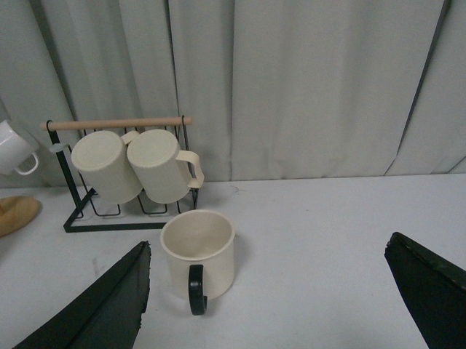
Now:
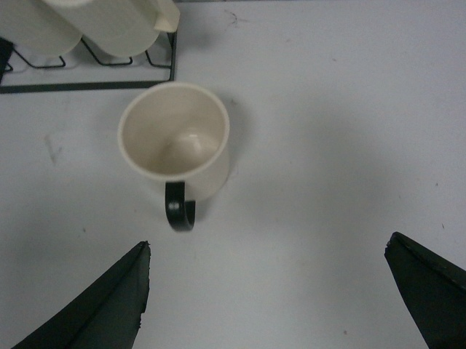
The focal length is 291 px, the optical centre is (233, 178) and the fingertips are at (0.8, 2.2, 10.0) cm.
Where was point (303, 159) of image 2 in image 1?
[292, 270]
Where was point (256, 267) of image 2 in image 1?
out of view
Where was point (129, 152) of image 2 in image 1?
[166, 245]
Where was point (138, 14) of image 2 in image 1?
[180, 176]
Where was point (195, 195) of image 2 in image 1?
[208, 288]
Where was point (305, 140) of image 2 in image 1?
[292, 258]
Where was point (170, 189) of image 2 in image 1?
[193, 270]
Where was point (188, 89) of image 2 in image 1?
[209, 213]
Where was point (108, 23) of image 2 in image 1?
[162, 178]
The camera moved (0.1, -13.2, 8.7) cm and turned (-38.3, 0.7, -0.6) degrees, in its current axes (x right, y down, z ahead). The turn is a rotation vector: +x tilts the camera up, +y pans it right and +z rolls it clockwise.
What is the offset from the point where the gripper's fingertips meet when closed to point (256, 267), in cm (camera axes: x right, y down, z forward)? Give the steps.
In image 1: out of view, so can't triangulate
Depth ~ 28.5 cm
Right of the camera ~ 2.3 cm
Down from the camera ~ 8.9 cm
Offset = (right, down, depth) - fingertips = (2.3, 8.9, 28.5) - (0.8, 2.2, 10.0) = (1.5, 6.7, 18.5) cm
Between the fingers? no
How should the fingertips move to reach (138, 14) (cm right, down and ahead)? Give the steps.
In image 1: (180, 176)
Lens distortion: small
Corrected for the turn = (180, 176) rotated by (38.3, -0.7, 0.6) degrees = (162, -56)
Disparity in y = -56 - 14 = -70 px
Pixels from centre = -56 - 178 = -234 px
Depth = (focal length * move down - pixels from centre * move ahead) / disparity = (291 * (-13.2) - (-234) * 8.7) / (-70) = (-3841.2 - (-2035.8)) / (-70) = -1805.4 / (-70) = 25.8 cm
Right of the camera ~ -8.5 cm
Down from the camera ~ -14.8 cm
Offset = (right, down, depth) - fingertips = (-8.5, -14.8, 25.8) - (0.8, 2.2, 10.0) = (-9.3, -17.0, 15.8) cm
Between the fingers? no
